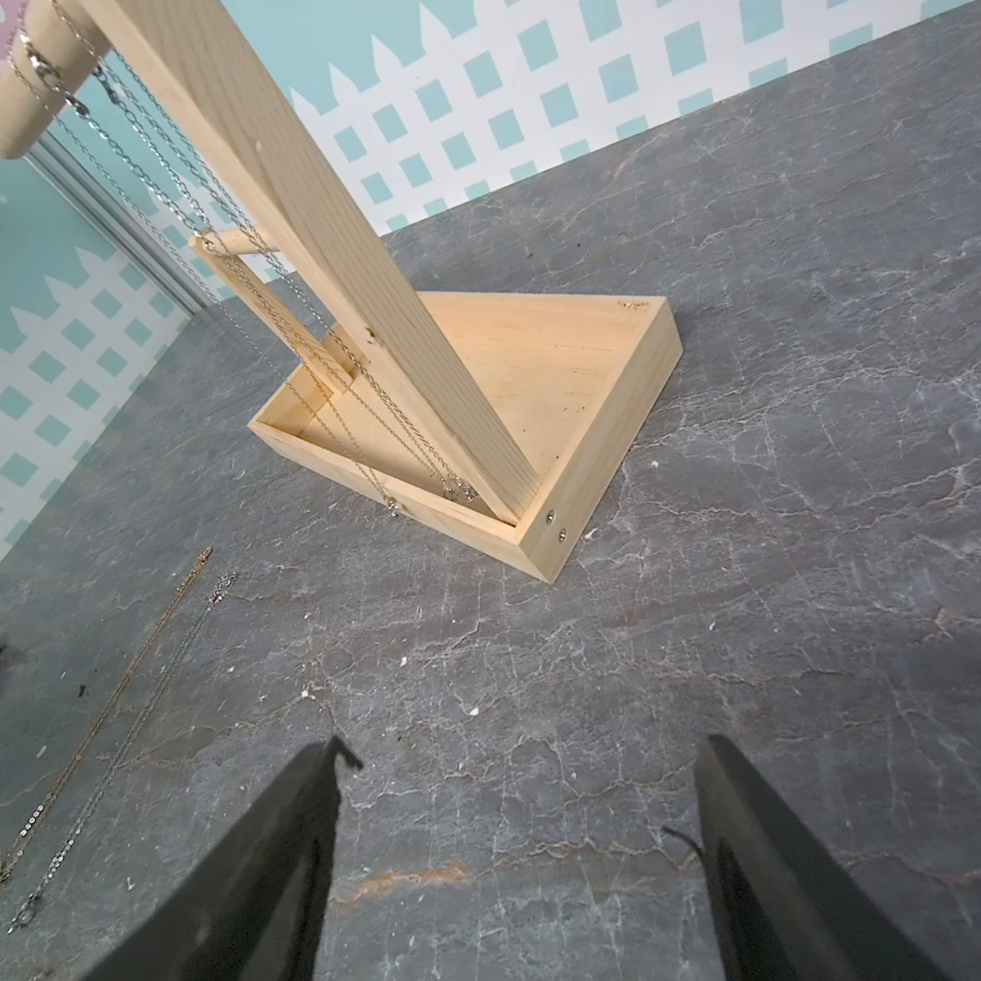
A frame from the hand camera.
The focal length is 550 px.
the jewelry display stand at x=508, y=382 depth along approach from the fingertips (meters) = 0.30
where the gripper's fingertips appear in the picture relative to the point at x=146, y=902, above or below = above
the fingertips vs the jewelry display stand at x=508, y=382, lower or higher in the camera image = lower
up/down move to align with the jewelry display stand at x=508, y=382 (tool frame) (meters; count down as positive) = 0.03
